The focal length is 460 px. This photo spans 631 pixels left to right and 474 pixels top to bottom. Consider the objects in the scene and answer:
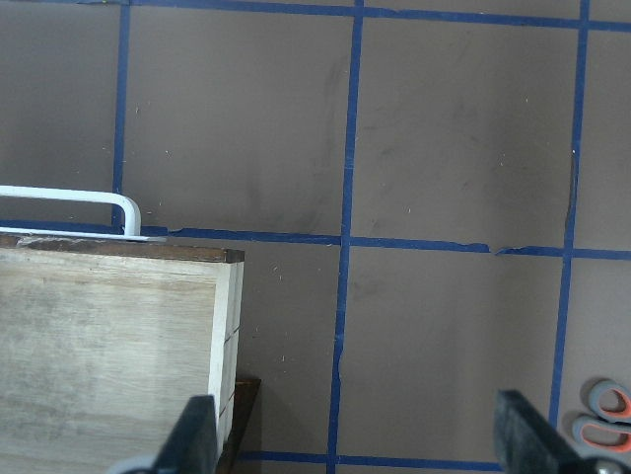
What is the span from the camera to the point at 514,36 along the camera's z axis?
476mm

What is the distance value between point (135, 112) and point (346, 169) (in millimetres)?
229

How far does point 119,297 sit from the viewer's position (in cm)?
36.7

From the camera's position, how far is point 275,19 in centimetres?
47.5

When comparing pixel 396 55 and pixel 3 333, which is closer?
pixel 3 333

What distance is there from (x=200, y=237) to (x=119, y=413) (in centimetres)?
18.9

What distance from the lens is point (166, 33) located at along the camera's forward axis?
475 millimetres

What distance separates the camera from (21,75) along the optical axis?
1.566 ft

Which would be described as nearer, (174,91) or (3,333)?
(3,333)

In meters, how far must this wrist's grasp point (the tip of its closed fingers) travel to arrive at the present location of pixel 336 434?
0.371

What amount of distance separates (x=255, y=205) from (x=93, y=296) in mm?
184

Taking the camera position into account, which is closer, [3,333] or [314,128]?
[3,333]

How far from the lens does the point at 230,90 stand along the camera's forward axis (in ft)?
1.571

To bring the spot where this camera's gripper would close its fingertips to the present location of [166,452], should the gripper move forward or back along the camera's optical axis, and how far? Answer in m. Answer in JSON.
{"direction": "back", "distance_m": 0.048}

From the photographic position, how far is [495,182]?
1.589ft

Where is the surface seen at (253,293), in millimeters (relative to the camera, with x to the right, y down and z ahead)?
(-67, 59, 490)

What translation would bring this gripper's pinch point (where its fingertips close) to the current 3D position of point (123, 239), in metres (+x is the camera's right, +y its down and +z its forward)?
(-0.147, -0.057, 0.159)

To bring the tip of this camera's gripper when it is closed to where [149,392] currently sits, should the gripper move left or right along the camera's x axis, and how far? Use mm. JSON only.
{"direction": "left", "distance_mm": 146}

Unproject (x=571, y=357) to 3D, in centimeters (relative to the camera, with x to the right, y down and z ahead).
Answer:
(27.5, 12.9, 49.4)

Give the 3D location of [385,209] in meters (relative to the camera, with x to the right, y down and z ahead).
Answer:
(0.073, -0.030, 0.486)

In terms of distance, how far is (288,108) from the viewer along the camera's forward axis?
480mm

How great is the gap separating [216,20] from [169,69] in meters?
0.071

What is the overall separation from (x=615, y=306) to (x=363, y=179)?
1.000ft

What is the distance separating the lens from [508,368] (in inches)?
19.48

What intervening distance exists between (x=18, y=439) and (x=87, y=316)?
113mm
